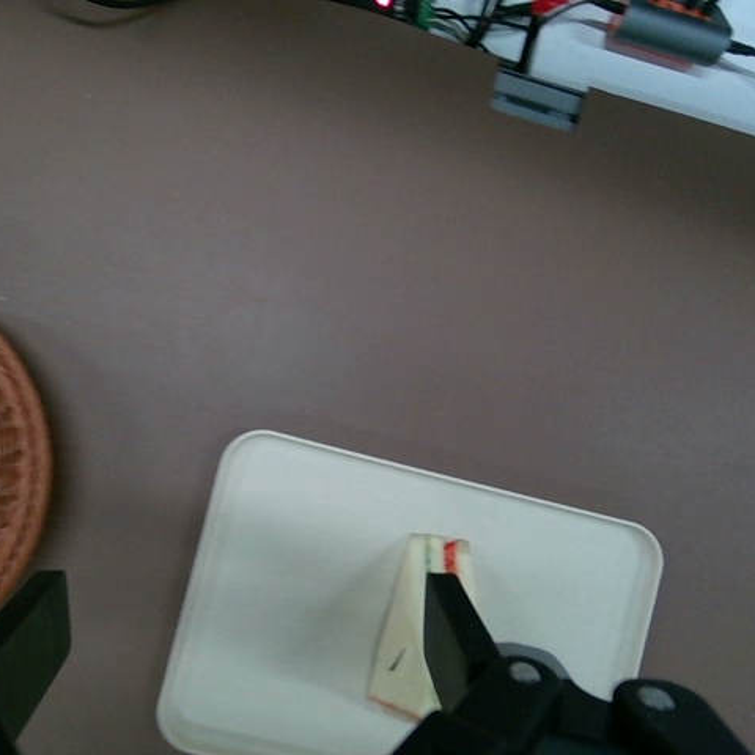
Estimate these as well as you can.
Where's the tray located at 293,582 relative to the claw, left or right?
=> Right
What distance along the pointing axis separates the jaws from the tray located at 293,582?
=> 312 millimeters
need the TCP aimed at the tray located at 293,582, camera frame up or down?
=> Down
